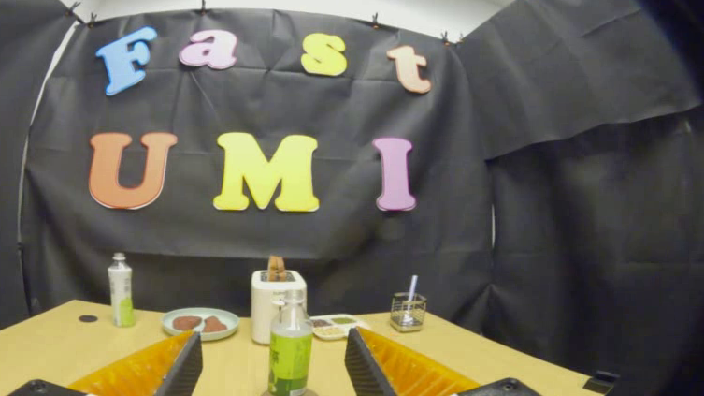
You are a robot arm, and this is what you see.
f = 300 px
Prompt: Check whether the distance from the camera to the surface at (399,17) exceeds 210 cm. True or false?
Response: False

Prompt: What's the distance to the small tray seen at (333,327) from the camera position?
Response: Approx. 68.5 cm

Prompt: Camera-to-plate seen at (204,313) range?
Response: Approx. 66.5 cm

